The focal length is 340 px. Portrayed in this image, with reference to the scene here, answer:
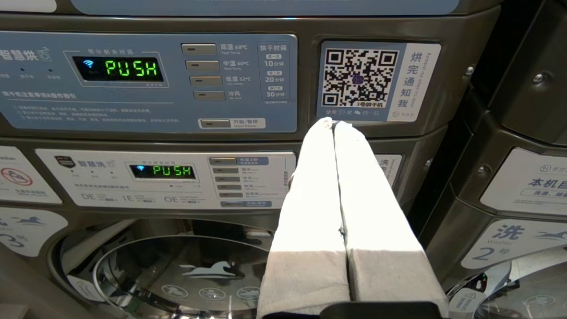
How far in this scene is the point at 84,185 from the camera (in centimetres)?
42.5

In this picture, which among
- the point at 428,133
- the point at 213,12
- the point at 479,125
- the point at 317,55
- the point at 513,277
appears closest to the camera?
the point at 213,12

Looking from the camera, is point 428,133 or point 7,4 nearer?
point 7,4

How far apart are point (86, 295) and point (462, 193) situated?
2.394 ft

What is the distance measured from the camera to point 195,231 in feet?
1.709

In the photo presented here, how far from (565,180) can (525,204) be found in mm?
56

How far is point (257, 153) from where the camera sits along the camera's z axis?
36.7cm

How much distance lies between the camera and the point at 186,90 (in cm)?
30.6

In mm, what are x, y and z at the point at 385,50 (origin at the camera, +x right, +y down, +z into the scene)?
(85, -91, 280)

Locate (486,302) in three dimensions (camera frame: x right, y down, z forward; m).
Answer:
(0.413, 0.289, 0.675)

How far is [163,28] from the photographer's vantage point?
0.869 ft

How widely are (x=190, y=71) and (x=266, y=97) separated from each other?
0.068 meters

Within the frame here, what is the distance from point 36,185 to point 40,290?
0.477m

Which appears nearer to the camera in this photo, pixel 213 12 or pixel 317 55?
pixel 213 12

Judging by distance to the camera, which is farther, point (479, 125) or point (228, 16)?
point (479, 125)

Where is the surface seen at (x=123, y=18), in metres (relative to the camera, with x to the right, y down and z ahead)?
(-0.119, -0.105, 0.261)

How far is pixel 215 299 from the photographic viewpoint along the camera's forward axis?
711mm

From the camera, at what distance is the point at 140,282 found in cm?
68.3

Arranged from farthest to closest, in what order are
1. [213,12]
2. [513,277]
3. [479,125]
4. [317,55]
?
[513,277], [479,125], [317,55], [213,12]

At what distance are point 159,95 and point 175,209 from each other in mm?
185

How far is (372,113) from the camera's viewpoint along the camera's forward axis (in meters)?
0.331

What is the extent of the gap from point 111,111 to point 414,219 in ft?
1.627

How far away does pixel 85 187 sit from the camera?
428 mm
